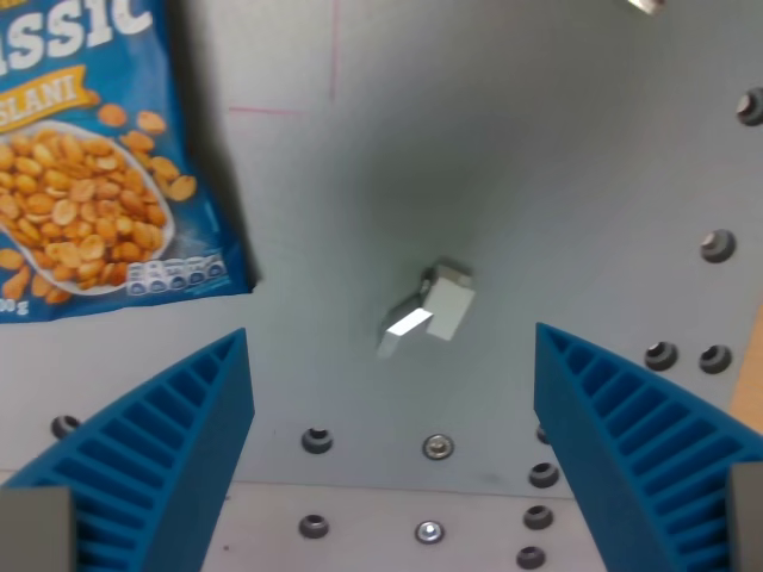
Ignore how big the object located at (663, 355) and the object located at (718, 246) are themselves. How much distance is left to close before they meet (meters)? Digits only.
0.049
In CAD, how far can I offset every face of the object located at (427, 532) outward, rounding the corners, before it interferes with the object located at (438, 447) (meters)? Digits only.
0.043
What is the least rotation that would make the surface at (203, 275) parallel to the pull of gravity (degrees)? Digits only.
71
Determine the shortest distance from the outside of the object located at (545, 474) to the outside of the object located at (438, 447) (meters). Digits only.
0.049
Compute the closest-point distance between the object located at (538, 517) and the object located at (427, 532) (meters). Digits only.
0.047
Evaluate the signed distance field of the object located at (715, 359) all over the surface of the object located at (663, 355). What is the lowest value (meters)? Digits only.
0.012
